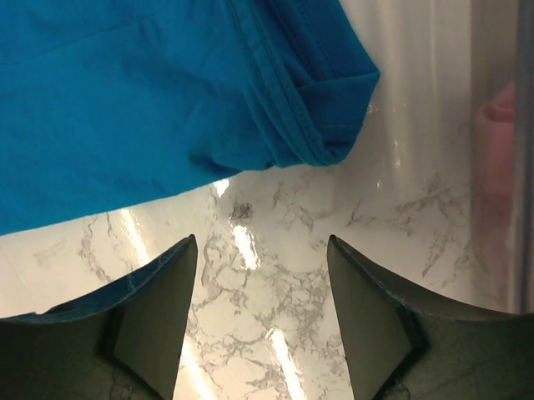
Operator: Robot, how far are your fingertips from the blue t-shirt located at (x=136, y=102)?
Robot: approx. 8.8 centimetres
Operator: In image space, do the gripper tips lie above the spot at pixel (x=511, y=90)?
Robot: no
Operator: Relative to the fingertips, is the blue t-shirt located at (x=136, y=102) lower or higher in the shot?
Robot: higher
